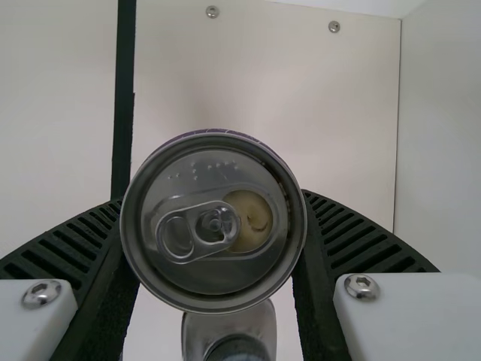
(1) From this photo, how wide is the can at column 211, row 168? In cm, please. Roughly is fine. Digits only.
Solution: 5
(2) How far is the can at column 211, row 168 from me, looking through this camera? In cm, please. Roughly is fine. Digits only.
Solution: 9
